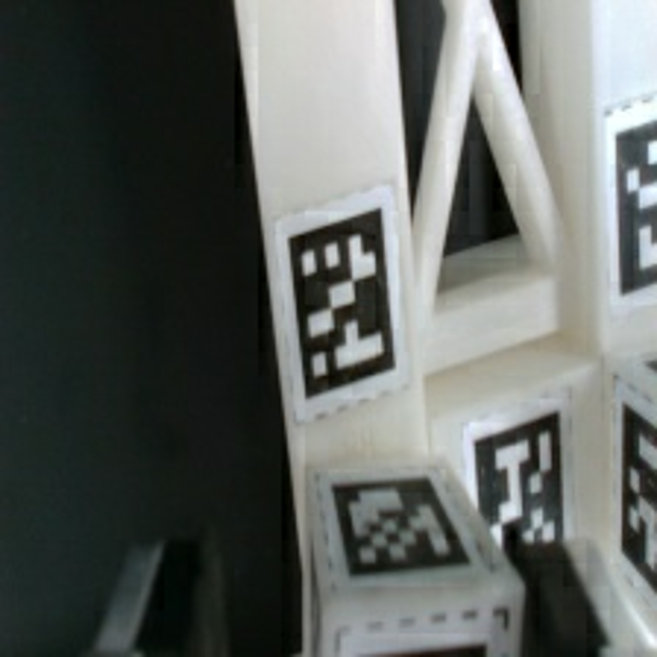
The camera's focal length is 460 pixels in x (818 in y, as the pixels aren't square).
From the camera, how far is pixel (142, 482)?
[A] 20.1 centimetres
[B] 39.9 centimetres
[A]
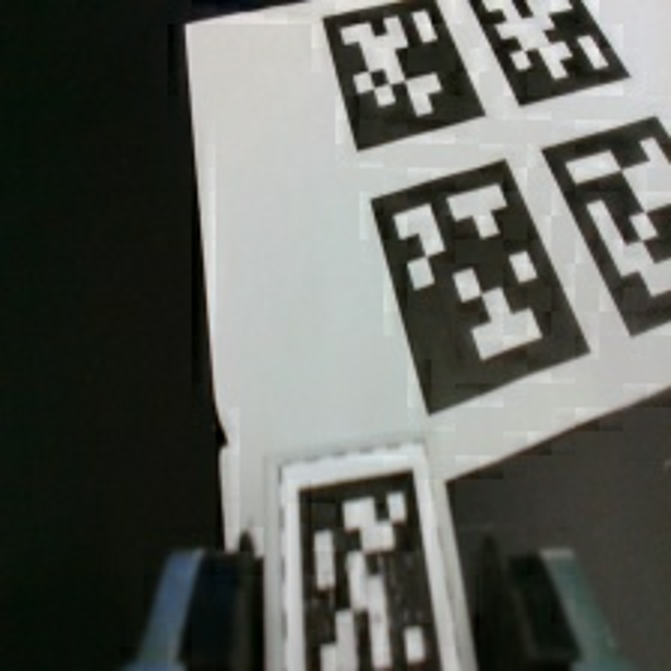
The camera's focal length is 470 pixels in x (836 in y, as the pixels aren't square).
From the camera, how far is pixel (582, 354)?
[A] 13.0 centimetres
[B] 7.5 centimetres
[A]
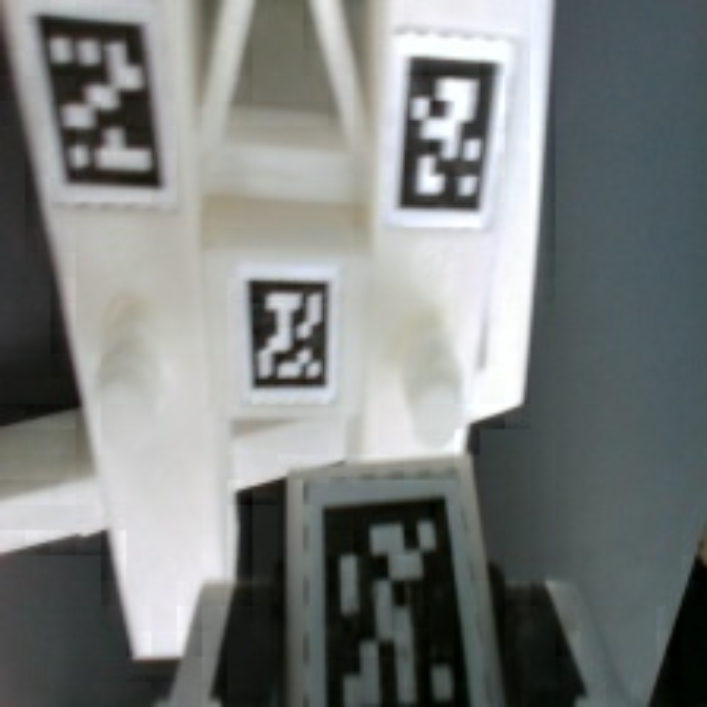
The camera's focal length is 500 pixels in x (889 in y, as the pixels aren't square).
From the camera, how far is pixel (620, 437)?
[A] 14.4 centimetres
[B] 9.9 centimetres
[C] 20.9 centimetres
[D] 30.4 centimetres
[D]
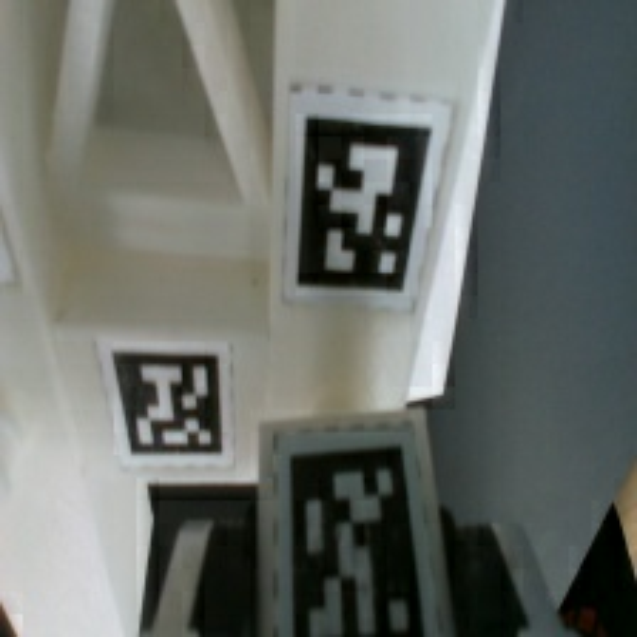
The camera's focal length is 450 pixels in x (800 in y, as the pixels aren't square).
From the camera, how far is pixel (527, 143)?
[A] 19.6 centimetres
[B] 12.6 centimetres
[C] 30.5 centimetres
[A]
